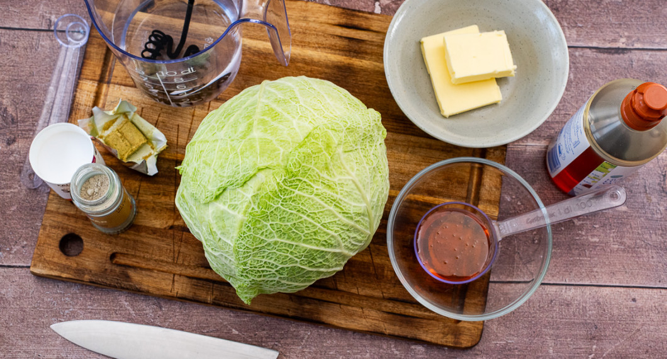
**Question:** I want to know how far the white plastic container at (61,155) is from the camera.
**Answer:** About 54.6 cm

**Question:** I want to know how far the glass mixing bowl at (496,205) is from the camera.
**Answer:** About 57.6 cm

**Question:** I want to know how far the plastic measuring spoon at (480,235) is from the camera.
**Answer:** About 56.7 cm

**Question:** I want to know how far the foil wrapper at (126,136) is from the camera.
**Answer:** About 55.9 cm

